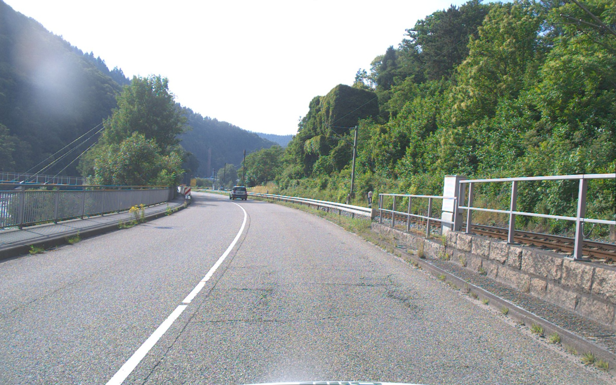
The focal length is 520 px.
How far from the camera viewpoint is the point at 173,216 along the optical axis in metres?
27.7

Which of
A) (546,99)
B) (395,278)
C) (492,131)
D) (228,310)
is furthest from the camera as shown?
(492,131)

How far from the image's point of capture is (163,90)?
226 ft

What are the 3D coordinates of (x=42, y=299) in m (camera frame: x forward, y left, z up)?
(7.16, 3.74, -1.45)

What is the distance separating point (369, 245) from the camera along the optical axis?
1490 centimetres

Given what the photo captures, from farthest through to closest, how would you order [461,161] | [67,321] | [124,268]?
[461,161] > [124,268] > [67,321]

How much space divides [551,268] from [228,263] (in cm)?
630

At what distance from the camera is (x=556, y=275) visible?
692 cm

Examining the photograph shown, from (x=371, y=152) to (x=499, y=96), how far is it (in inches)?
970

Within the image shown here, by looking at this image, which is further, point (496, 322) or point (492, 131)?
point (492, 131)

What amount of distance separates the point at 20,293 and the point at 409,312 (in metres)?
5.44

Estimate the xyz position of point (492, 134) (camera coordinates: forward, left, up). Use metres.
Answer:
(31.92, -11.10, 3.20)

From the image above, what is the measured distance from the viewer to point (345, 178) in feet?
207

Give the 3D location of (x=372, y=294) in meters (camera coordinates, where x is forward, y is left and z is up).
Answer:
(7.80, -0.89, -1.51)

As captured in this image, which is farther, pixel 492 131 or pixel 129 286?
pixel 492 131

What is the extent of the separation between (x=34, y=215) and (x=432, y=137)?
32.8 meters

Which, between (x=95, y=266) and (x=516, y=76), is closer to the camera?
(x=95, y=266)

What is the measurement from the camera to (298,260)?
11470 millimetres

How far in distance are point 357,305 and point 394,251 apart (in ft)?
20.5

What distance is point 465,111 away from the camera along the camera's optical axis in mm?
36390

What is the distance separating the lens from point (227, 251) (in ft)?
42.8

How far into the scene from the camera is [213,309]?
6.73m

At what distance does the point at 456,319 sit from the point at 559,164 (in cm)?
1527
